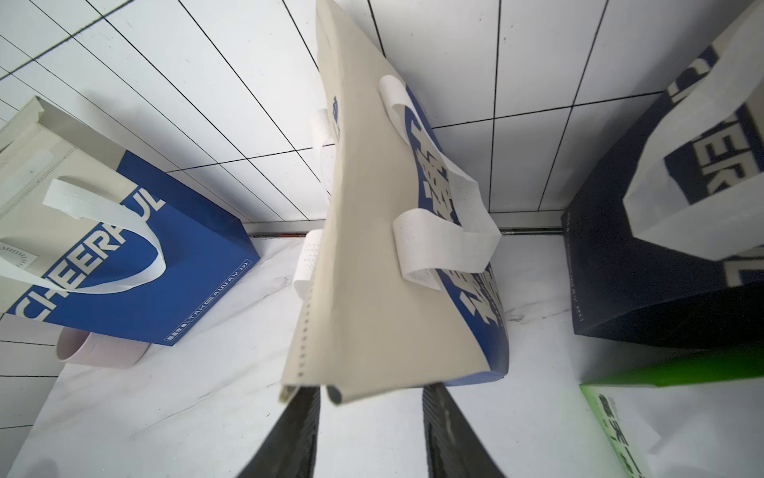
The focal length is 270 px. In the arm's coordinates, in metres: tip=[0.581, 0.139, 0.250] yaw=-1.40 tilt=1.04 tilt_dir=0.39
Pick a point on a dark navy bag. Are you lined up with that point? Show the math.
Dark navy bag: at (640, 290)
Where the gripper would land if lowered straight down: (447, 402)
Gap right in the picture ≈ 0.135 m
Gap up in the picture ≈ 0.052 m
Picture right, in the arm's axes = (cos(yaw), sin(yaw)) = (cos(-1.40), sin(-1.40)) = (0.170, -0.985)
Picture up, in the arm's axes = (-sin(yaw), cos(yaw)) = (0.985, 0.170)
Move = gap right × picture right + gap up × picture up = 0.135 × (0.170, -0.985) + 0.052 × (0.985, 0.170) = (0.074, -0.124) m
New position = tip + move = (0.581, 0.139) + (0.074, -0.124) = (0.655, 0.015) m
Distance to move = √(0.074² + (-0.124)²) = 0.144 m
Lined up (within 0.02 m)? 0.144 ≥ 0.02, so no
